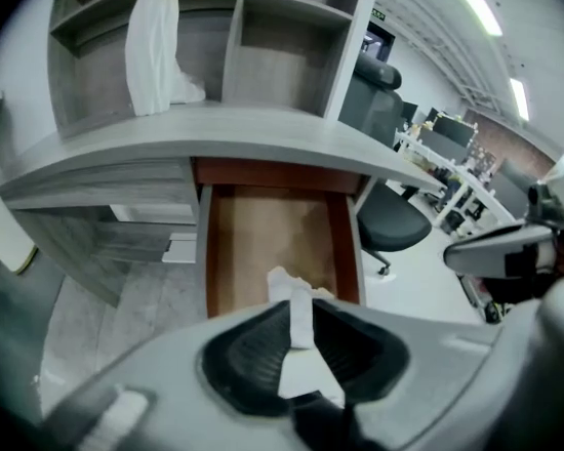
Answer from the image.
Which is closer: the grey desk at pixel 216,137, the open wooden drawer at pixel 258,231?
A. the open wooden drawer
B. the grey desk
B
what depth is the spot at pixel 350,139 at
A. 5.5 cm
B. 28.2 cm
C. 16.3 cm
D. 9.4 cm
C
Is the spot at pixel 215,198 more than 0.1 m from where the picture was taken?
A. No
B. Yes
B
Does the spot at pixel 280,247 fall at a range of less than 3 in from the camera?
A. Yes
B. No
B
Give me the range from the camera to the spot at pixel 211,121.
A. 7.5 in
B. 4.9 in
B
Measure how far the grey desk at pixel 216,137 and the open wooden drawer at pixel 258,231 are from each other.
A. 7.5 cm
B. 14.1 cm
B
